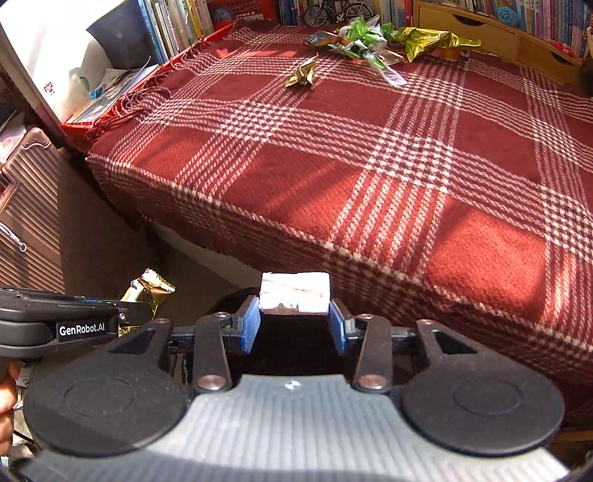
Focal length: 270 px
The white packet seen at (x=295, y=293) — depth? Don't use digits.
Fifteen centimetres

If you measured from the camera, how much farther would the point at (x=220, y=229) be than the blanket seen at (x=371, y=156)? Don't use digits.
Six centimetres

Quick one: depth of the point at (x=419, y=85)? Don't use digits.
Thirty-three centimetres

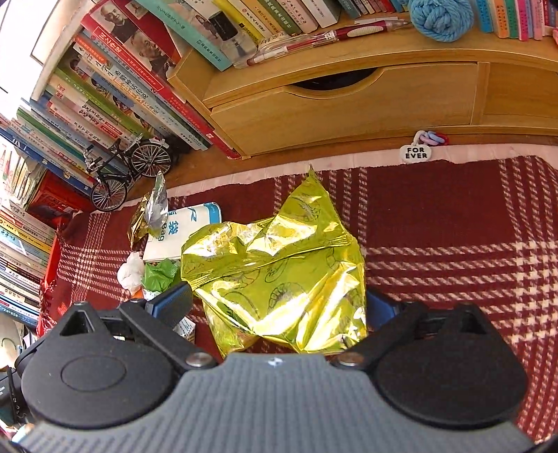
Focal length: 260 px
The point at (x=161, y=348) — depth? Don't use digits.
Six centimetres

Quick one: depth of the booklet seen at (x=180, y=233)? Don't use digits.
Twenty-eight centimetres

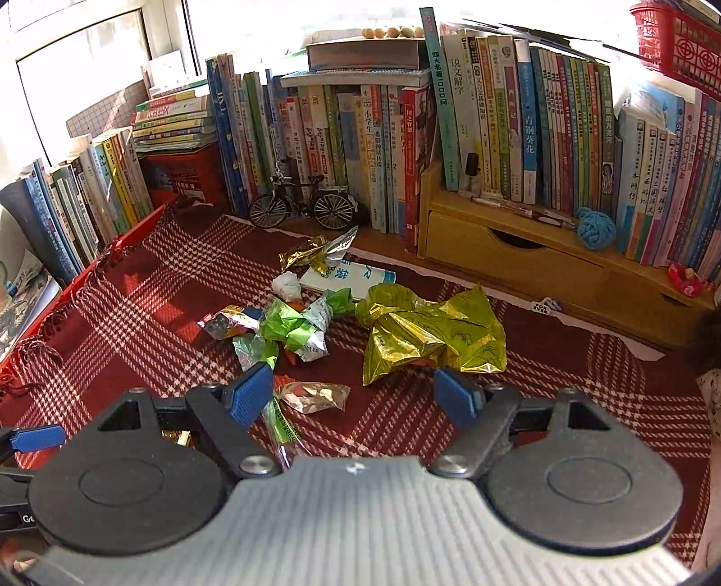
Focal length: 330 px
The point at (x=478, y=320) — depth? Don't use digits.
Thirty-four centimetres

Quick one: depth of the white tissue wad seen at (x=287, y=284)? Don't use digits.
Thirty-nine centimetres

